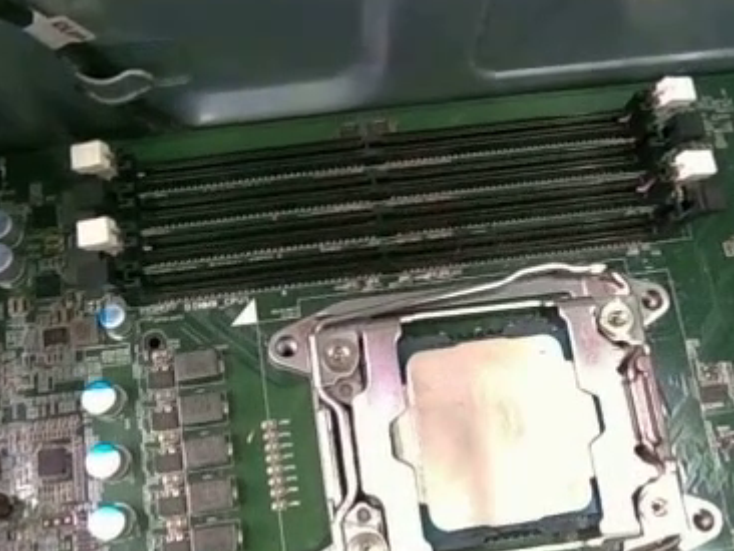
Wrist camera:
dist the point seen at (351, 425) to the spot at (690, 469) (mm)? Leave out the unit.
Answer: 84
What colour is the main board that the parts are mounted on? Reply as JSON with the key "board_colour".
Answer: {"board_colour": "green"}
the depth at the spot at (35, 5) (mm)? Leave out the unit.
Answer: 168
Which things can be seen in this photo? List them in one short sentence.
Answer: There is a circuit board with a processor in a metal socket frame, long black memory slots with white and black end clips, and small round capacitors.
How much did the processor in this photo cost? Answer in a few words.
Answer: Can't tell from the photo.
So how far away from us is the point seen at (351, 425) in this picture (mm)? Leave out the unit.
Answer: 186
